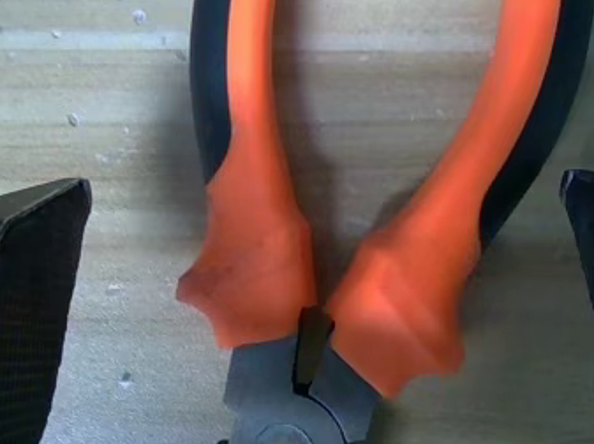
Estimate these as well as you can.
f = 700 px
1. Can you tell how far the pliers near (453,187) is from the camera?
106 mm
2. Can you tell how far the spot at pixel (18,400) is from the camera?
76 mm
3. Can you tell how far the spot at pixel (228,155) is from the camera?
110 mm
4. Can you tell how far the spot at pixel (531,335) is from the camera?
112 mm
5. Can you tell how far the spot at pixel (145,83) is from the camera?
120 mm
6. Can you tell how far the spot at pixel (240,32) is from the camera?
111 mm
